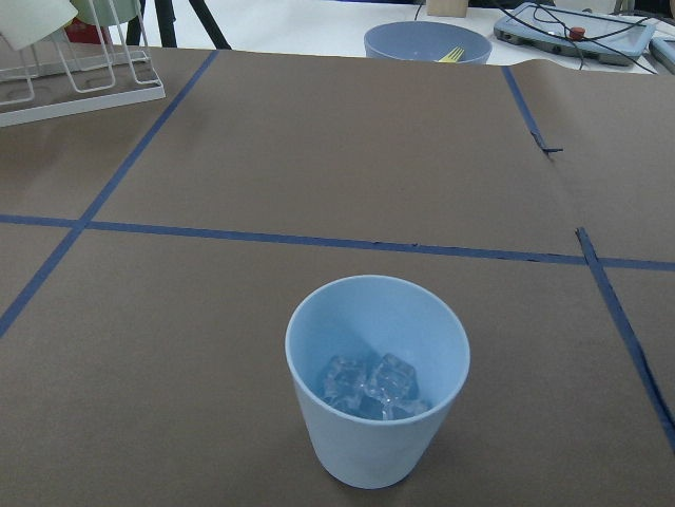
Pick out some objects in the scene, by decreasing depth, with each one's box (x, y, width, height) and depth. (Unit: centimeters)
- light blue electronic device: [494, 3, 161, 62]; 98.4 cm
- light blue electronic device: [650, 37, 25, 37]; 96.5 cm
- blue bowl: [364, 21, 127, 43]; 82.5 cm
- yellow fork: [438, 46, 27, 17]; 81.9 cm
- white wire dish rack: [0, 0, 166, 127]; 60.6 cm
- clear ice cube: [323, 356, 44, 59]; 24.9 cm
- clear ice cube: [364, 354, 54, 52]; 24.8 cm
- light blue cup: [286, 276, 184, 213]; 24.3 cm
- clear ice cube: [390, 399, 40, 20]; 24.2 cm

